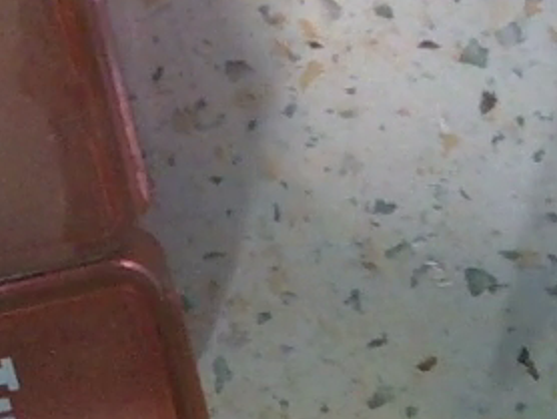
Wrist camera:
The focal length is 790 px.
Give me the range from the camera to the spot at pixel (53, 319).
Roughly 71 millimetres from the viewpoint.
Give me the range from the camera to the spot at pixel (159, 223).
Roughly 92 millimetres from the viewpoint.
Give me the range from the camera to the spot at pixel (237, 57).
Roughly 89 millimetres from the viewpoint.
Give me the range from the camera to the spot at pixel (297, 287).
Roughly 95 millimetres from the viewpoint.
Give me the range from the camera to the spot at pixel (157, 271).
Roughly 74 millimetres from the viewpoint.
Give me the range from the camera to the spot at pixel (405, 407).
Roughly 100 millimetres from the viewpoint.
